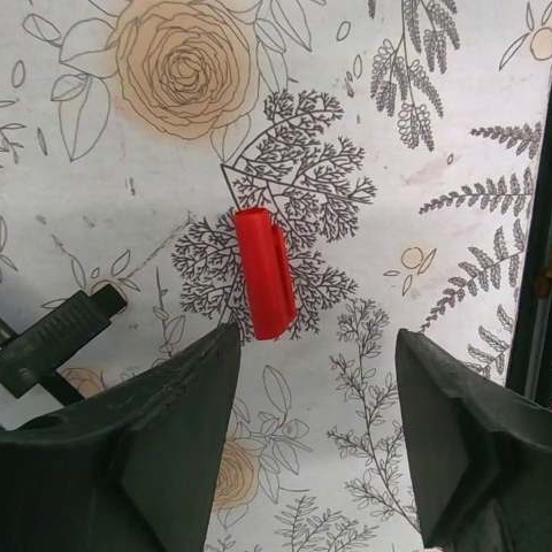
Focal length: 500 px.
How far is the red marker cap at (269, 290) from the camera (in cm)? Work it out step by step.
Actual size ≈ 4.2 cm
Opposite edges: (255, 209), (278, 335)
Size in the image = √((278 - 255)² + (335 - 209)²) = 128 px
Depth = focal length × actual size / size in the image = 500 × 4.2 / 128 = 16.4 cm
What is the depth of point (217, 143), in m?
0.15
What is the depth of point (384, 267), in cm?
16.6
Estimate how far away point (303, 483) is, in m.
0.20
